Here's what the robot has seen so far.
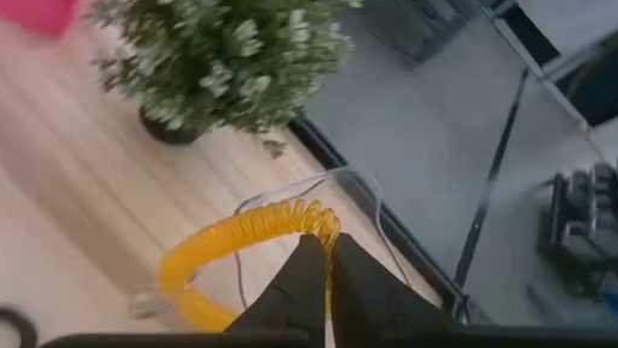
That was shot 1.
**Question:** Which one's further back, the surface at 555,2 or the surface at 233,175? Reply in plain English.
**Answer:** The surface at 555,2 lies farther out.

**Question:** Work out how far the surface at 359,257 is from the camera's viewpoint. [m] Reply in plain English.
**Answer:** I'd say 0.09m.

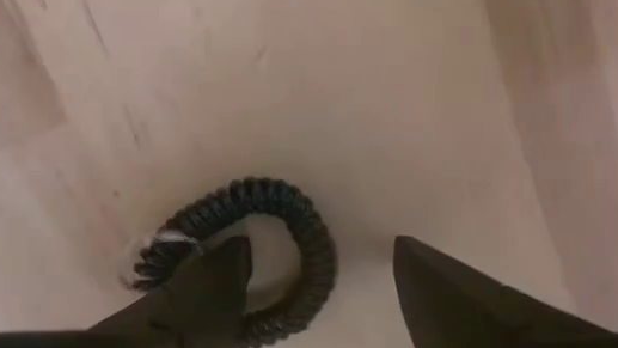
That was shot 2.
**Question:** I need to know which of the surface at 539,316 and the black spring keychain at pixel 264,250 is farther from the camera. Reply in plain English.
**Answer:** That would be the black spring keychain at pixel 264,250.

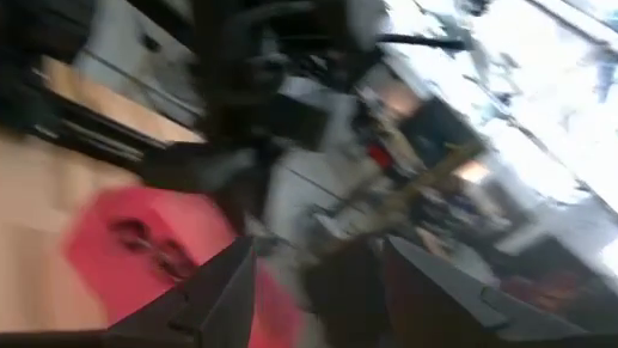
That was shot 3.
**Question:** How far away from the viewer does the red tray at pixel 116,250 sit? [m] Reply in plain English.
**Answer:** 0.35m.

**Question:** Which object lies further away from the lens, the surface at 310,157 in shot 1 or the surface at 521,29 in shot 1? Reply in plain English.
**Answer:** The more distant is the surface at 521,29 in shot 1.

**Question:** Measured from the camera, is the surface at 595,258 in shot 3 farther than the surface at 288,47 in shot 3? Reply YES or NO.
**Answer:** YES.

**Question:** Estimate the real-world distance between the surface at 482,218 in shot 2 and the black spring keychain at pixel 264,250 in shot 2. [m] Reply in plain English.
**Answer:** Best guess: 0.06m.

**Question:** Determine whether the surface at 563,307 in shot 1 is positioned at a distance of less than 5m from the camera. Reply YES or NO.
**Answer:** YES.

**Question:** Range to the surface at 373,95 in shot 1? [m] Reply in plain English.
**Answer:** 2.35m.

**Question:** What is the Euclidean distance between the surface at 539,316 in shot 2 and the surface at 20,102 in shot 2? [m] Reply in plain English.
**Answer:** Roughly 0.11m in a straight line.

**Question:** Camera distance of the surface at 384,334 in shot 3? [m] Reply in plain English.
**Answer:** Estimated at 2.39m.

